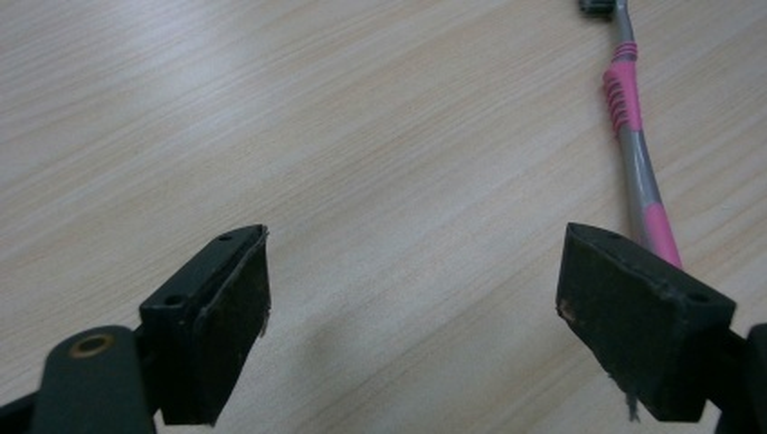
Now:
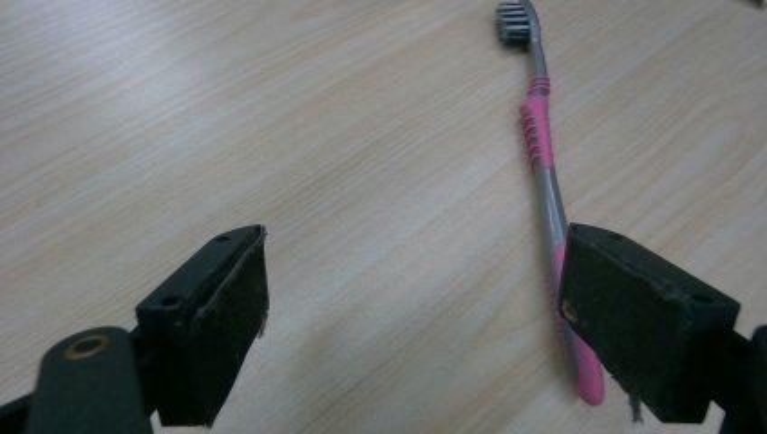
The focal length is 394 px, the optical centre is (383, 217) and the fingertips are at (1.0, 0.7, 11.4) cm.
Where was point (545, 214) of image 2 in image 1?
[633, 177]
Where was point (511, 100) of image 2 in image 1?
[593, 67]
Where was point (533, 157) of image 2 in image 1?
[620, 121]
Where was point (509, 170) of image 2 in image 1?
[591, 136]
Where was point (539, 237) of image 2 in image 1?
[625, 200]
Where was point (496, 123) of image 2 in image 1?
[577, 90]
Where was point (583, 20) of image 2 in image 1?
out of view
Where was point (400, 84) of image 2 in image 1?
[476, 51]
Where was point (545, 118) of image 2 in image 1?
[633, 82]
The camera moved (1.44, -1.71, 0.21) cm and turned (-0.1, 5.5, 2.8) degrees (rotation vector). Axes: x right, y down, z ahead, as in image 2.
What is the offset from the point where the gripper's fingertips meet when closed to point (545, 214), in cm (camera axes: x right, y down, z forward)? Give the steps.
Same point in image 1: (633, 177)
Lens distortion: small
Corrected for the turn = (633, 177) rotated by (0.1, -5.5, -2.8) degrees = (581, 168)
Shift in y = 168 - 214 = -46 px
Pixels from centre = 168 - 217 = -49 px
Depth = (focal length * move down - pixels from centre * move ahead) / shift = (394 * (-1.71) - (-49) * 0.21) / (-46) = (-673.74 - (-10.29)) / (-46) = -663.45 / (-46) = 14.4 cm
Right of the camera = (x - centre x) * depth / focal length = (545 - 383) * 14.4 / 394 = 5.9 cm
Down from the camera = (y - centre y) * depth / focal length = (214 - 217) * 14.4 / 394 = -0.1 cm
From the fingertips = (right, down, depth) - fingertips = (5.9, -0.1, 14.4) - (1.0, 0.7, 11.4) = (4.9, -0.8, 3.0) cm
Would closing now pinch that exact spot? no
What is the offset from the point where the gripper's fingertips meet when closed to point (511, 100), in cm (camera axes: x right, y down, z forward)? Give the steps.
Same point in image 1: (593, 67)
Lens distortion: small
Corrected for the turn = (593, 67) rotated by (0.1, -5.5, -2.8) degrees = (540, 64)
Shift in y = 64 - 100 = -36 px
Pixels from centre = 64 - 217 = -153 px
Depth = (focal length * move down - pixels from centre * move ahead) / shift = (394 * (-1.71) - (-153) * 0.21) / (-36) = (-673.74 - (-32.13)) / (-36) = -641.61 / (-36) = 17.8 cm
Right of the camera = (x - centre x) * depth / focal length = (511 - 383) * 17.8 / 394 = 5.8 cm
Down from the camera = (y - centre y) * depth / focal length = (100 - 217) * 17.8 / 394 = -5.3 cm
From the fingertips = (right, down, depth) - fingertips = (5.8, -5.3, 17.8) - (1.0, 0.7, 11.4) = (4.8, -6.0, 6.4) cm
Would closing now pinch that exact spot? no
